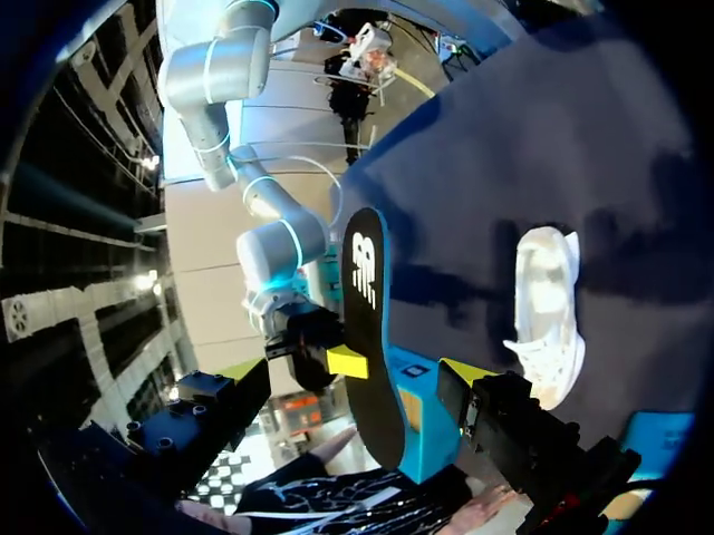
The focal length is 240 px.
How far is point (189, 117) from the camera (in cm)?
27.4
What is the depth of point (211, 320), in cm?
191.8
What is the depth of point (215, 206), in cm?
174.2
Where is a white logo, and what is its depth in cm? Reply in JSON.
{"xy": [363, 247], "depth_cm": 18.5}
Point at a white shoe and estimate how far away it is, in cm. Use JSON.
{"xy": [549, 348], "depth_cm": 19.1}
